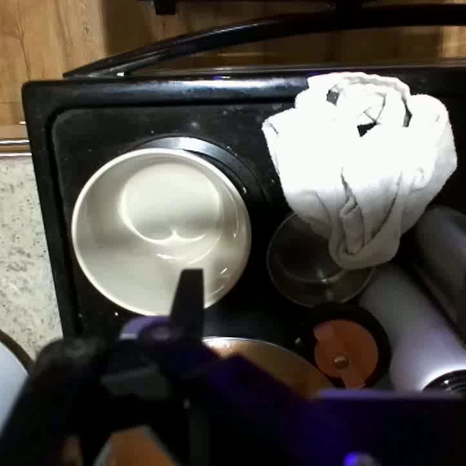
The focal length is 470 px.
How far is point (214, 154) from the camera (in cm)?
48.1
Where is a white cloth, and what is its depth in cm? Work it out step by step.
Pixel: (367, 161)
Opposite edges: (303, 90), (419, 216)
Apparent size = √((419 - 303)² + (216 - 90)²) = 171 px
Actual size ≈ 15.8 cm
Depth = focal length · actual size / apparent size = 470 · 15.8 / 171 = 43.4 cm
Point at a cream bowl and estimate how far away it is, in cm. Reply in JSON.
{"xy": [160, 226], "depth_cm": 48.5}
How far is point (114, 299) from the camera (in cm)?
43.3
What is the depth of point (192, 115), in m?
0.468
